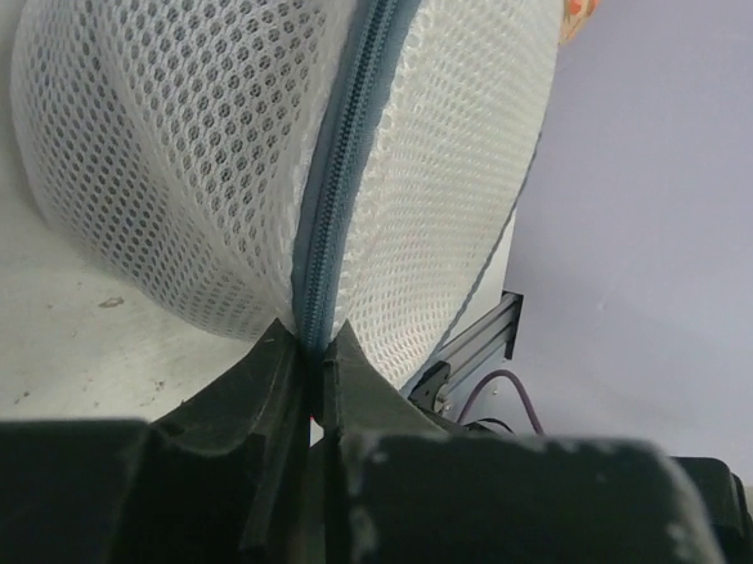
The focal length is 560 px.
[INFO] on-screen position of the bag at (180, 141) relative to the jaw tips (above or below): Above.
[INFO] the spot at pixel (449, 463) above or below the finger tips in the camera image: Below.
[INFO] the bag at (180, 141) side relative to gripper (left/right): Left.
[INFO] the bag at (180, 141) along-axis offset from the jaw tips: 0.6 inches.
